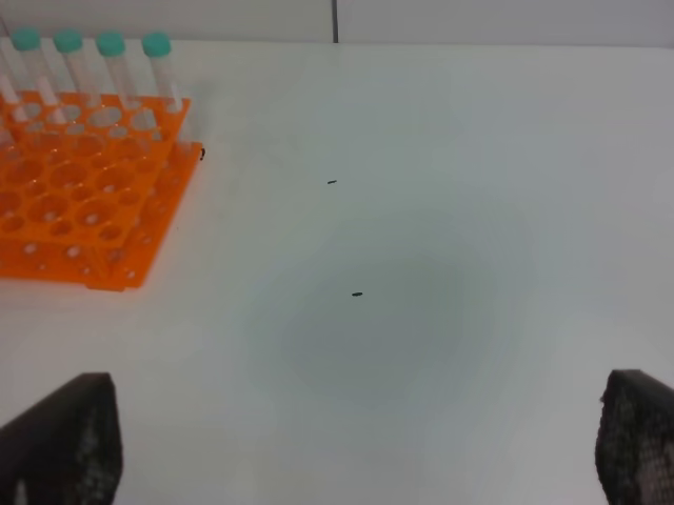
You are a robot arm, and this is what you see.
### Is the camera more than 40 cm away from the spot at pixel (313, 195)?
yes

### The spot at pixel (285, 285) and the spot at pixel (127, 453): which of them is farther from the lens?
the spot at pixel (285, 285)

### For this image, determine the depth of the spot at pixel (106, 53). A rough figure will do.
51 cm

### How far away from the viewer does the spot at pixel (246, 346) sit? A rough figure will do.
45 cm

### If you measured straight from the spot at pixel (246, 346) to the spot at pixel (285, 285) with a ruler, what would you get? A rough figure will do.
6 cm

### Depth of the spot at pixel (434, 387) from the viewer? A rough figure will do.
42 cm

